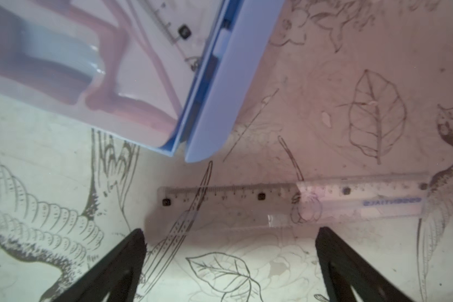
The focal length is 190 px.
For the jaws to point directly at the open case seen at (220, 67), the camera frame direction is up.
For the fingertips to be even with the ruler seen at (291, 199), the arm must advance 0.017 m.
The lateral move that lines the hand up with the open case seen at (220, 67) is 0.004 m left.
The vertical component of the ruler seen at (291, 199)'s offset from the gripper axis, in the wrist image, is 0.009 m up.
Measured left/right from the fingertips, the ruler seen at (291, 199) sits 0.034 m right.
